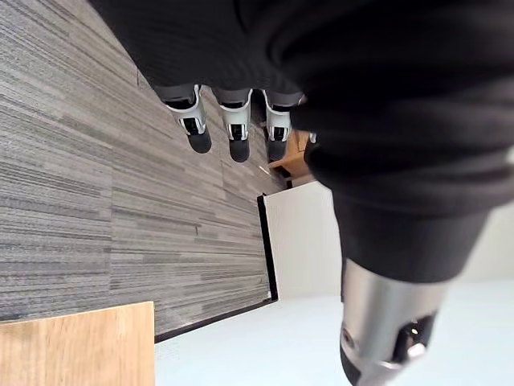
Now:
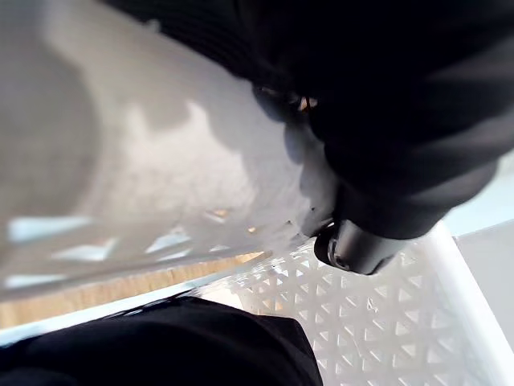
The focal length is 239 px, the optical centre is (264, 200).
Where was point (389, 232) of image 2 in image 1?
on the gripper
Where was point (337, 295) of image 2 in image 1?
out of view
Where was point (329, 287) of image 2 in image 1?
out of view
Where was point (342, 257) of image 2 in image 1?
on the gripper
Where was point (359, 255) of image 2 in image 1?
on the gripper
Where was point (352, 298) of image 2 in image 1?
out of view
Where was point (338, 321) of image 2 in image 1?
out of view
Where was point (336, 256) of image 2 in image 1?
on the gripper
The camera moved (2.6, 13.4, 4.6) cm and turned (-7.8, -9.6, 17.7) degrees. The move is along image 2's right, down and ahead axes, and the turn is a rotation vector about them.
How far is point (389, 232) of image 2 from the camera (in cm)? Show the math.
Match in image 1: it moves with the camera, so can't triangulate
Depth by eye ≈ 6.2 cm
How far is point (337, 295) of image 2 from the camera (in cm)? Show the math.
Match in image 1: out of view, so can't triangulate
Depth by eye ≈ 16.0 cm
